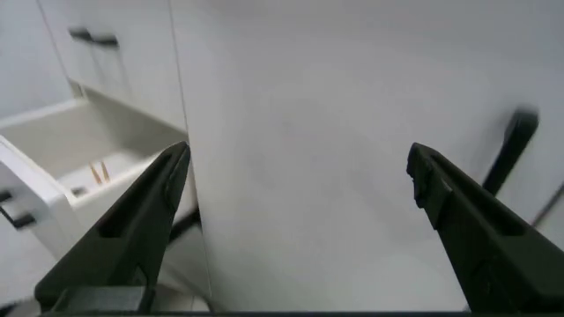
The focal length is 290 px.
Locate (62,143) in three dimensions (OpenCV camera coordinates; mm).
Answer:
(-452, -31, 595)

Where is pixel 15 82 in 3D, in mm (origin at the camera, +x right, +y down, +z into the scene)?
(-778, -226, 844)

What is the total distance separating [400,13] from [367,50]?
34 mm

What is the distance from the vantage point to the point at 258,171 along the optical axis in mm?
367

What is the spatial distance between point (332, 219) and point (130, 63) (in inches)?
14.55

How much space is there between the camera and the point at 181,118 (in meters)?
0.416

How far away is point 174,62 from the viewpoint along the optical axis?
1.211ft

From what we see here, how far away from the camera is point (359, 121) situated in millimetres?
255

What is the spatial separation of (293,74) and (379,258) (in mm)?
217

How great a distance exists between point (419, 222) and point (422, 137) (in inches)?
3.38

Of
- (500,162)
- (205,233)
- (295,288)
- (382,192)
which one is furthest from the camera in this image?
(205,233)

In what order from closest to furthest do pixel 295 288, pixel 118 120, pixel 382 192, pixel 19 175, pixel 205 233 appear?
pixel 382 192 → pixel 19 175 → pixel 295 288 → pixel 205 233 → pixel 118 120

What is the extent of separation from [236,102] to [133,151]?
45.4 centimetres

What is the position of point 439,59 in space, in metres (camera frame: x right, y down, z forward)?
(0.112, -0.069, 0.198)

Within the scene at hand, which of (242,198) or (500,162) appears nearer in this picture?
(500,162)

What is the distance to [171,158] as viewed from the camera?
11.1 centimetres

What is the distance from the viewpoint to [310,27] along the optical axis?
0.242 m

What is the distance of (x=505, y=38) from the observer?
0.174 metres

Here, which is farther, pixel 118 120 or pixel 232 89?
pixel 118 120

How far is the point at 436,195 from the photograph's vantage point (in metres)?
0.101

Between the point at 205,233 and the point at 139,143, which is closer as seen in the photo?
the point at 205,233

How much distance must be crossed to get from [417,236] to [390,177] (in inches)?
2.62

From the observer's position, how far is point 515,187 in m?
0.208
